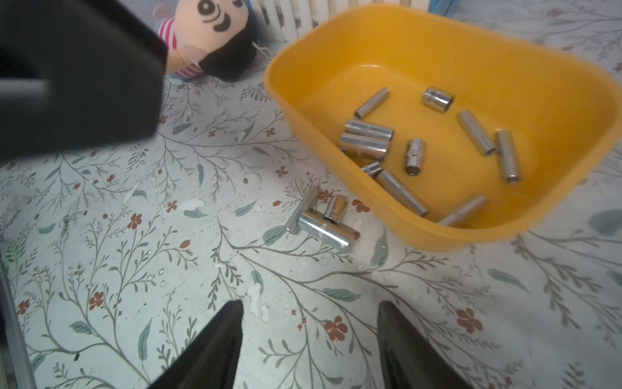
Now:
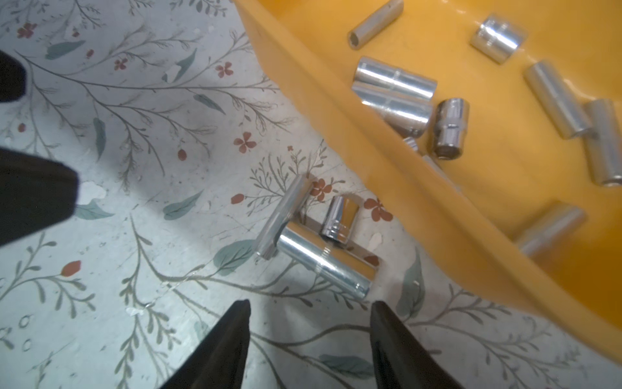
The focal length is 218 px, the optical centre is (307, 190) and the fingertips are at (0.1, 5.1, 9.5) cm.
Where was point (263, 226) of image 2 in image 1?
[290, 216]
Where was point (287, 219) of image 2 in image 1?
[304, 210]
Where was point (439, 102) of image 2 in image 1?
[406, 141]
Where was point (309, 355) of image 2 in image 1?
[316, 288]
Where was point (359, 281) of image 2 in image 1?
[342, 239]
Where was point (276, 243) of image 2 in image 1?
[297, 224]
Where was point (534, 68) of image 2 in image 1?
[461, 115]
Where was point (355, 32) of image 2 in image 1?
[357, 111]
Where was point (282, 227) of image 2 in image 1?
[301, 214]
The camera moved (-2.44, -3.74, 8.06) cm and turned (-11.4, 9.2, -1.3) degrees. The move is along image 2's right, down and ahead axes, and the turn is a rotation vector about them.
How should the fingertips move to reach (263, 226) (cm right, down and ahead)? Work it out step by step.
Same point in image 1: (290, 216)
Lens distortion: small
Corrected for the turn = (290, 216) rotated by (11.4, -9.2, 1.3) degrees = (254, 172)
Parallax in y = 172 − 226 = -54 px
Pixels from centre = 172 − 190 = -18 px
Depth = (focal length × move down − pixels from centre × move ahead) / parallax = (218 × (-3.74) − (-18) × 8.06) / (-54) = (-815.32 − (-145.08)) / (-54) = -670.24 / (-54) = 12.4 cm
Right of the camera = (x − centre x) × depth / focal length = (263 − 307) × 12.4 / 218 = -2.5 cm
Down from the camera = (y − centre y) × depth / focal length = (226 − 190) × 12.4 / 218 = 2.0 cm
From the fingertips = (right, down, depth) − fingertips = (-2.5, 2.0, 12.4) − (0.1, 5.1, 9.5) = (-2.6, -3.1, 2.9) cm
Between the fingers? no
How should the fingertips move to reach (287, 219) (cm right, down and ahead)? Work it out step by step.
Same point in image 1: (304, 210)
Lens distortion: small
Corrected for the turn = (304, 210) rotated by (11.4, -9.2, 1.3) degrees = (268, 166)
Parallax in y = 166 − 219 = -53 px
Pixels from centre = 166 − 190 = -24 px
Depth = (focal length × move down − pixels from centre × move ahead) / parallax = (218 × (-3.74) − (-24) × 8.06) / (-53) = (-815.32 − (-193.44)) / (-53) = -621.88 / (-53) = 11.7 cm
Right of the camera = (x − centre x) × depth / focal length = (287 − 307) × 11.7 / 218 = -1.1 cm
Down from the camera = (y − centre y) × depth / focal length = (219 − 190) × 11.7 / 218 = 1.6 cm
From the fingertips = (right, down, depth) − fingertips = (-1.1, 1.6, 11.7) − (0.1, 5.1, 9.5) = (-1.2, -3.5, 2.2) cm
Between the fingers? no
